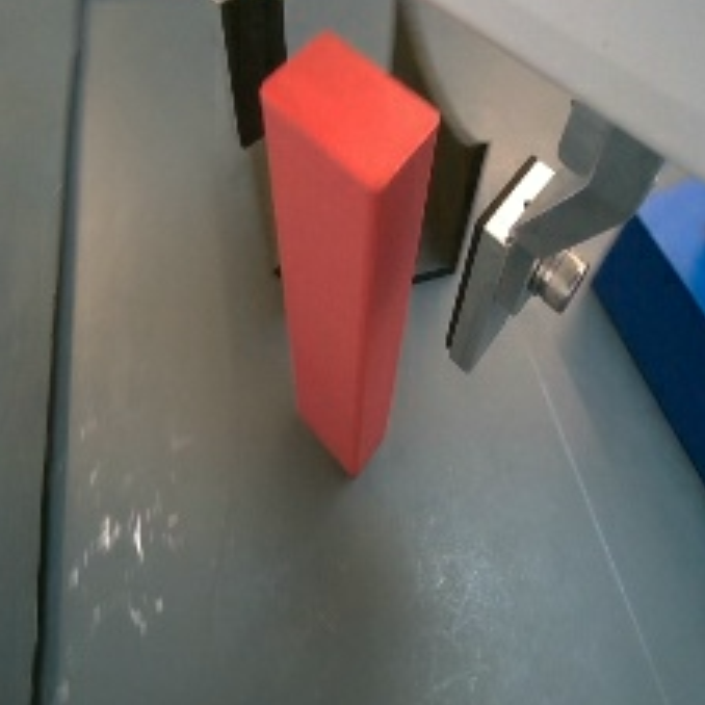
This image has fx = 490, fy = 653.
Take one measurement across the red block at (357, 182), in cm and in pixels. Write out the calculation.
Actual span ≈ 14.0 cm
Edges: (343, 46), (385, 430)
Span in the image = √((385 - 343)² + (430 - 46)²) = 386 px
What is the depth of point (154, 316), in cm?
27.3
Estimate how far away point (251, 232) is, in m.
0.297
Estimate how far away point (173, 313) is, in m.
0.274
